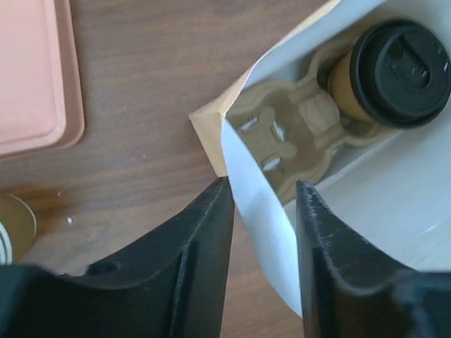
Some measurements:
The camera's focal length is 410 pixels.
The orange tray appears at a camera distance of 13.3 inches.
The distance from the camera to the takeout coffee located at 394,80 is 11.9 inches.
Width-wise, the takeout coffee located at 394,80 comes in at 3.5 inches.
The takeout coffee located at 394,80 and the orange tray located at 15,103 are 12.3 inches apart.
